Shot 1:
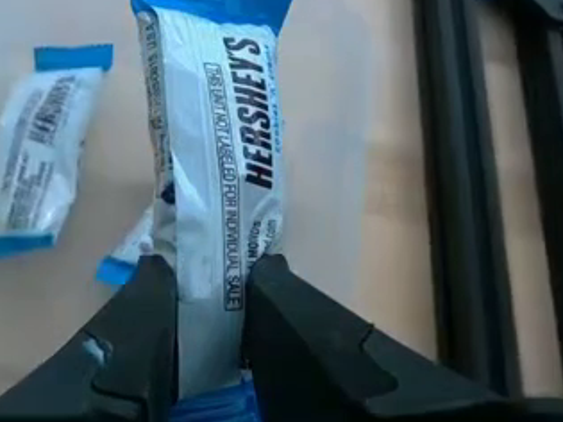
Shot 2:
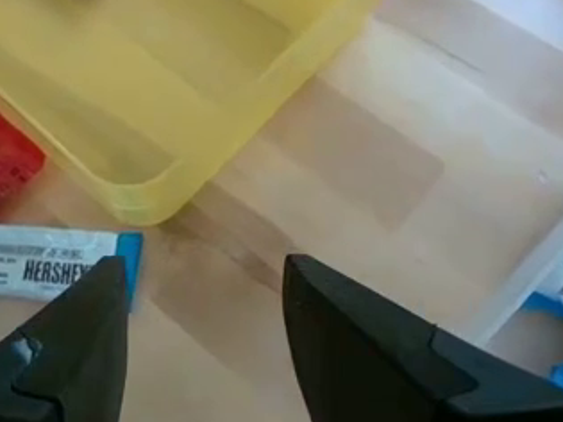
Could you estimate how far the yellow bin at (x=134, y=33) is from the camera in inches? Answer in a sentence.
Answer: The yellow bin at (x=134, y=33) is at a depth of 11.0 inches.
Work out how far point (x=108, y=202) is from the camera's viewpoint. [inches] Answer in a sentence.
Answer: The distance from the camera to point (x=108, y=202) comes out to 8.2 inches.
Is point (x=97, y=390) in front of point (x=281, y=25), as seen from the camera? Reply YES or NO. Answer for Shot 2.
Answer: YES.
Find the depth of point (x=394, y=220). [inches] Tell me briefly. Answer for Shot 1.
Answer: The picture puts point (x=394, y=220) at a depth of 10.1 inches.
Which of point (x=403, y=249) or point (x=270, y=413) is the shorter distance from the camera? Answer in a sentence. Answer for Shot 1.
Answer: Comparing point (x=403, y=249) and point (x=270, y=413), the smaller distance from the camera belongs to point (x=270, y=413).
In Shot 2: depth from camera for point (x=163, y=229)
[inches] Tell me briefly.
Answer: Along the camera's viewing axis, point (x=163, y=229) is 9.7 inches out.
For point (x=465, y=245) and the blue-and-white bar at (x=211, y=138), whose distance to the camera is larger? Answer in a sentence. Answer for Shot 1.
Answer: Comparing the blue-and-white bar at (x=211, y=138) and point (x=465, y=245), the more distant object is point (x=465, y=245).
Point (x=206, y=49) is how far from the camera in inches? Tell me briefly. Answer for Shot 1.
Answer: Looking through the camera, point (x=206, y=49) is about 4.2 inches away.
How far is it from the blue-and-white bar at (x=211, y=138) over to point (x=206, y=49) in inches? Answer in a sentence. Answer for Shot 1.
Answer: distance from the blue-and-white bar at (x=211, y=138) to point (x=206, y=49) is roughly 0.7 inches
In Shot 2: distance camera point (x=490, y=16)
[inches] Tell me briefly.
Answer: Point (x=490, y=16) is at a depth of 12.2 inches.
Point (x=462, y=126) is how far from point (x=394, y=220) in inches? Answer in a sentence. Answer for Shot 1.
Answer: The real-world distance between point (x=394, y=220) and point (x=462, y=126) is approximately 2.0 inches.
